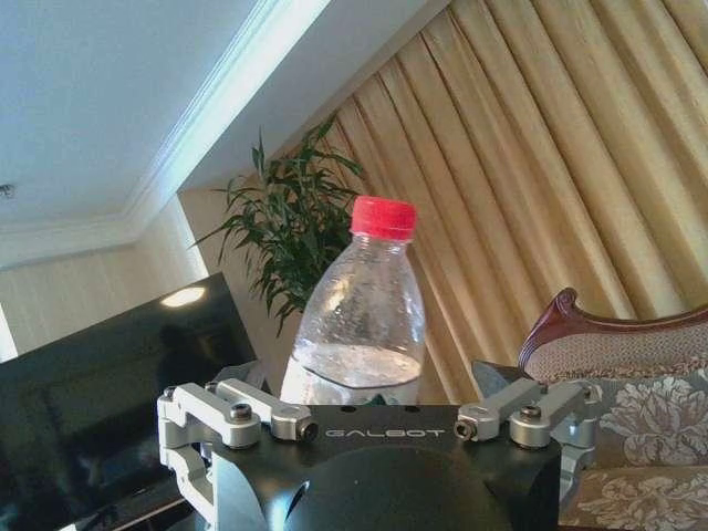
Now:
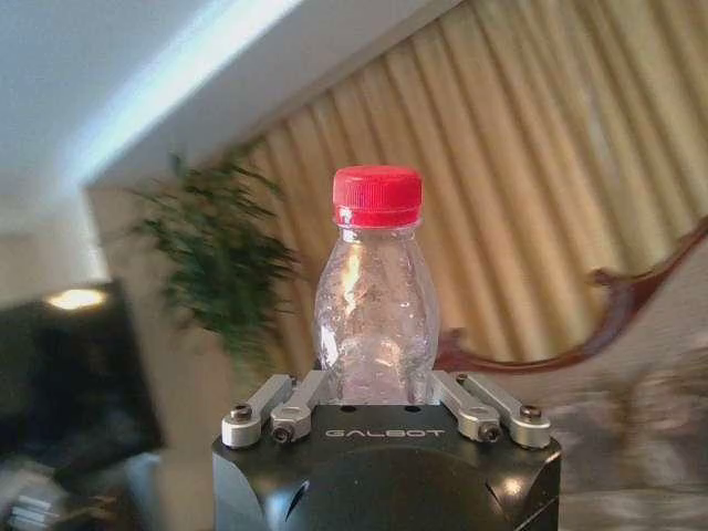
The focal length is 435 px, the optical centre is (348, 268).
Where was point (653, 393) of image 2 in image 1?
out of view
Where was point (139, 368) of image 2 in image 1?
[247, 355]
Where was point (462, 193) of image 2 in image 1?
[556, 141]
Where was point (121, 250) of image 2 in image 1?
[217, 247]
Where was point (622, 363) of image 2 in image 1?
out of view
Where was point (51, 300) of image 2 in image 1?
[164, 300]
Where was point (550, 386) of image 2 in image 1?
[688, 345]
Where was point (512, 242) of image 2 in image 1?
[621, 188]
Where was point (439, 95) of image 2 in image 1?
[519, 37]
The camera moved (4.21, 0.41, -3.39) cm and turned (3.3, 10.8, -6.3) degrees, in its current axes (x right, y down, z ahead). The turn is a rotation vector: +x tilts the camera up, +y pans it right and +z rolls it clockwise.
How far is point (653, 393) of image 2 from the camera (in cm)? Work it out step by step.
Match in image 1: out of view, so can't triangulate
Depth ≈ 115.9 cm
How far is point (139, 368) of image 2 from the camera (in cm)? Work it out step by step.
Match in image 1: (247, 355)
Lens distortion: small
With the camera's turn undone = (247, 355) rotated by (-3.3, -10.8, 6.3) degrees = (142, 371)
Disparity in x = 142 − 139 = 3 px, too small to triangulate
Depth ≈ 226.7 cm
